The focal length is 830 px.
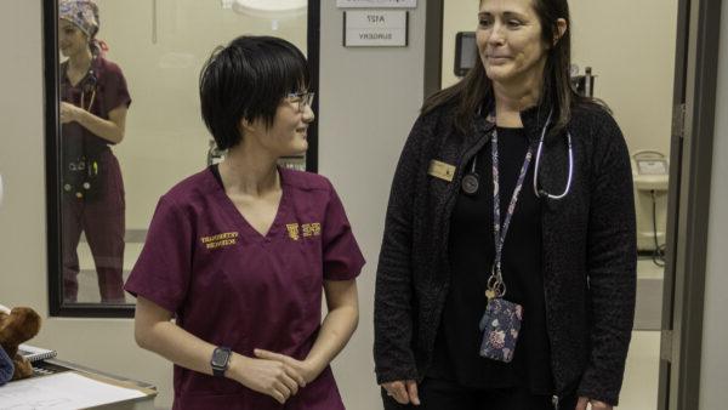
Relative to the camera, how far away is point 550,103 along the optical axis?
1.63m

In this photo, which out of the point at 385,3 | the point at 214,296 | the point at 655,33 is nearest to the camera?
the point at 214,296

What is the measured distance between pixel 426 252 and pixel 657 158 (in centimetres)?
541

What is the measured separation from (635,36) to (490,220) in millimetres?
5632

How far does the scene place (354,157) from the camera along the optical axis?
9.58 ft

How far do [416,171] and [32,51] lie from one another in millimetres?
1904

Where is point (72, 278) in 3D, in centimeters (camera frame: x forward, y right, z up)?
(314, -111, -28)

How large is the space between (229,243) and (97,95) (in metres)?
1.97

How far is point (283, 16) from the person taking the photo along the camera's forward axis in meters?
3.00

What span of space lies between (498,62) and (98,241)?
2101mm

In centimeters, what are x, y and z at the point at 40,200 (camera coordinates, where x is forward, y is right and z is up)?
(304, -119, 2)

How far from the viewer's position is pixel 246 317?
140 cm

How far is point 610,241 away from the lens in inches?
62.2

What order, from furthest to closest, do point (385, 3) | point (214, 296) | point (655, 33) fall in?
point (655, 33), point (385, 3), point (214, 296)

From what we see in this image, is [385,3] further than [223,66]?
Yes

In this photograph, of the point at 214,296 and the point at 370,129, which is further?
the point at 370,129

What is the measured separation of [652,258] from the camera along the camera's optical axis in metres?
6.54

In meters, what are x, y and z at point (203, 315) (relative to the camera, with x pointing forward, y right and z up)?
(1.41, -0.28, -0.19)

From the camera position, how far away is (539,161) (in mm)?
1582

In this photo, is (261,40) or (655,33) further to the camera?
(655,33)

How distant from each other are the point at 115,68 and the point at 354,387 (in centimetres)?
150

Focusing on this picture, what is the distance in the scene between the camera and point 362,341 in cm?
298

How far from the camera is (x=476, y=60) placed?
170cm
